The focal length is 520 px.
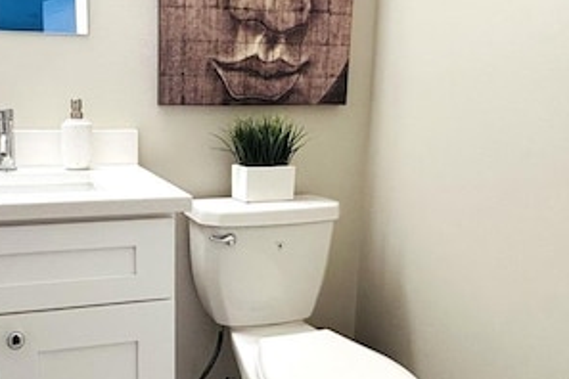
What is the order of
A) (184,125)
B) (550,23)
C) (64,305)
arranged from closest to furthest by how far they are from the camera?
(64,305) < (550,23) < (184,125)

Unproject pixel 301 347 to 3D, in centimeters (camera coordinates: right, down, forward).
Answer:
(3, 38, 131)

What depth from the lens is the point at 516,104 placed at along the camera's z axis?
1.32 metres

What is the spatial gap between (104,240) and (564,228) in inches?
36.7

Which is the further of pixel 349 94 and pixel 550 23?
pixel 349 94

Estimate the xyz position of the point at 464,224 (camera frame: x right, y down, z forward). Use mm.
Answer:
(423, 88, 1461)

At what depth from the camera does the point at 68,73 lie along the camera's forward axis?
1.34 metres

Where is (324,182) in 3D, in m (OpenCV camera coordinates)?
(0.11, -0.02, 1.77)

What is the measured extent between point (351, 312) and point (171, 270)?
3.27 ft

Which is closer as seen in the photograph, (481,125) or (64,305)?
(64,305)

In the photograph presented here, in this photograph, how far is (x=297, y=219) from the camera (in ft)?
4.70

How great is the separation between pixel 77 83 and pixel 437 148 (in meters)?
0.99

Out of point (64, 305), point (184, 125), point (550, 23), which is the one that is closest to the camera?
point (64, 305)

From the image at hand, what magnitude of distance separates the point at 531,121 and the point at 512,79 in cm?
11

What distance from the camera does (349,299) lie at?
1.87m

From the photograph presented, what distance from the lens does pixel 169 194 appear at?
1.00m

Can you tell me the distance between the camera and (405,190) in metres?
1.65

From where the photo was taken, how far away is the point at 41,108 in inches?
51.9

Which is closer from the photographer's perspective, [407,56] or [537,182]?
[537,182]

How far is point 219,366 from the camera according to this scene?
1.69 meters

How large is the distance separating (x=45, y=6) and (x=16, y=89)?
234mm

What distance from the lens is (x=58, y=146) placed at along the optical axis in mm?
1333

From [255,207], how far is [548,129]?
650 mm
